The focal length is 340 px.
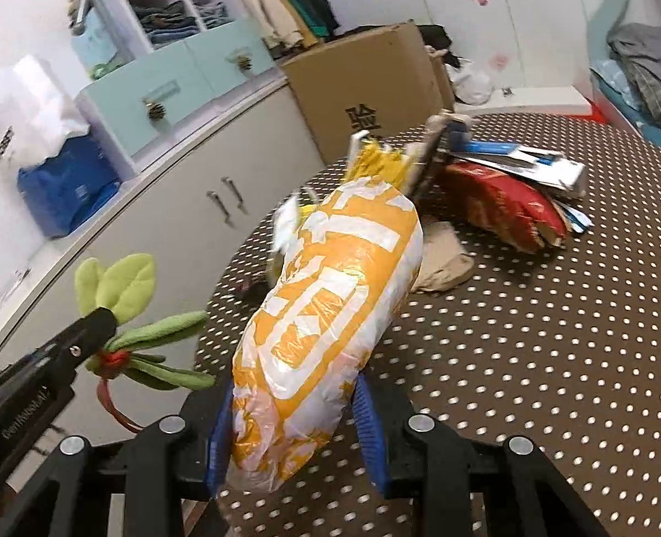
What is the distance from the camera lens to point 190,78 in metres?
0.861

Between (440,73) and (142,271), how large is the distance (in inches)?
56.09

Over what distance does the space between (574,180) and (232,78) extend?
110.8 cm

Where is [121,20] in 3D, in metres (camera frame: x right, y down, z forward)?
(-0.580, -0.735, 0.649)

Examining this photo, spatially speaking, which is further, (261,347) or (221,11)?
(221,11)

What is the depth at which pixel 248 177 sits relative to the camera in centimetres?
97.7

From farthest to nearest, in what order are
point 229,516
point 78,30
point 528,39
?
point 528,39
point 78,30
point 229,516

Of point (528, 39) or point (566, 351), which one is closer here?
point (566, 351)

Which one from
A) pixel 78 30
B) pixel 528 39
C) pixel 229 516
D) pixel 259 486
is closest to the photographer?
pixel 259 486

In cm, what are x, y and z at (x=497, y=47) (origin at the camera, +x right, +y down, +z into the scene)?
(81.9, -103.5, 121.4)

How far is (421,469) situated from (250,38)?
135.3 centimetres

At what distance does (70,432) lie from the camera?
1.661 ft

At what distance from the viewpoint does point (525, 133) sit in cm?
36.4

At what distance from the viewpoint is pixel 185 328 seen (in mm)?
183

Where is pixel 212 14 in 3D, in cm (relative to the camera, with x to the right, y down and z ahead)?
(-40.8, -94.5, 94.3)

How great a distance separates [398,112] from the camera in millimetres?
1028

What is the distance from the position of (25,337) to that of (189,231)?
48.2cm

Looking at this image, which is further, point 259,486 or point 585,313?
point 585,313

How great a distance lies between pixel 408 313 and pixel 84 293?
21.1cm

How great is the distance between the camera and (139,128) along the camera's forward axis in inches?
29.52

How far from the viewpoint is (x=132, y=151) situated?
74.4 cm

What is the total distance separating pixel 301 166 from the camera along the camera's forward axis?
1191 millimetres

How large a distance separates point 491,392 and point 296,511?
0.416 feet
